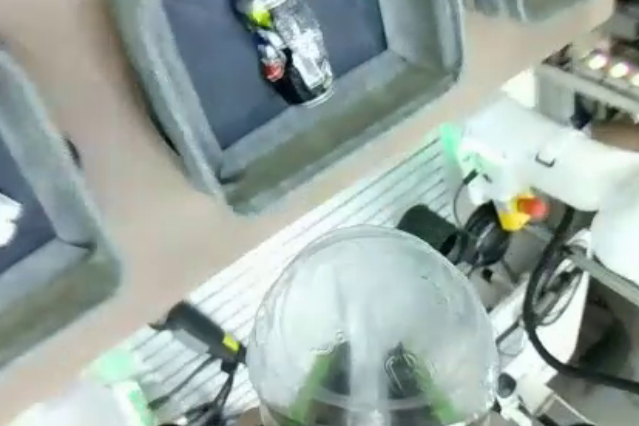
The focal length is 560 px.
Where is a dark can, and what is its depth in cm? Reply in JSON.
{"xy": [281, 22], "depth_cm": 43.3}
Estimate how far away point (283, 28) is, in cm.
43.7
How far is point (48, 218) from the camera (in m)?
0.423
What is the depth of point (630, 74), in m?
2.114
